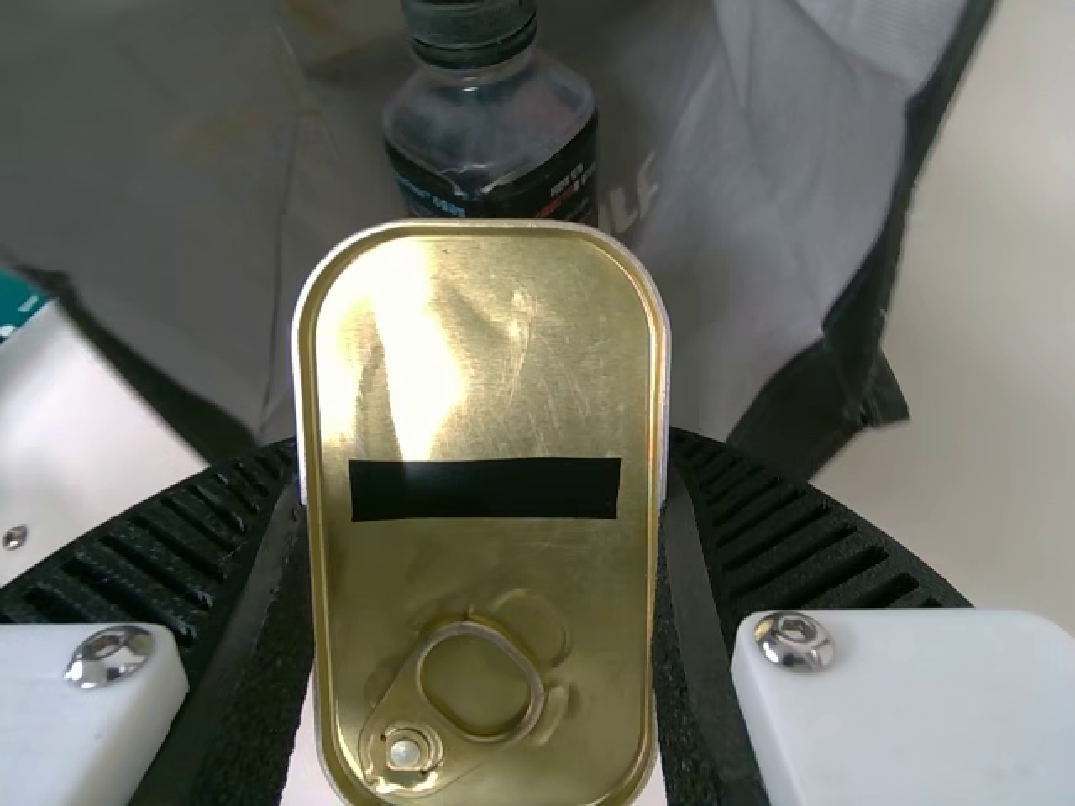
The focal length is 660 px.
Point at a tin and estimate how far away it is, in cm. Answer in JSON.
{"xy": [489, 588], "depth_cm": 10.0}
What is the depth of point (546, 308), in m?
0.10
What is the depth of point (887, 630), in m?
0.06
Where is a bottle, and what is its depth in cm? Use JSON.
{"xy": [489, 136], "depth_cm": 21.0}
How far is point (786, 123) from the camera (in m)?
0.20
